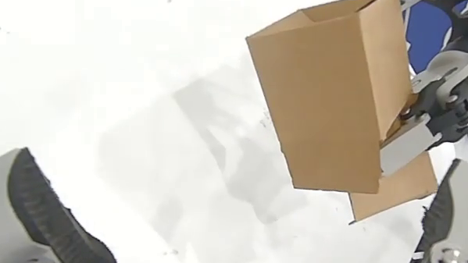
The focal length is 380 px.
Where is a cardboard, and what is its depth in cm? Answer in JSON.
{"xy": [331, 68], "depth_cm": 23.3}
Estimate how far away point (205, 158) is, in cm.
36.4
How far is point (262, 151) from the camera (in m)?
0.414
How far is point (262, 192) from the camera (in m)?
0.398
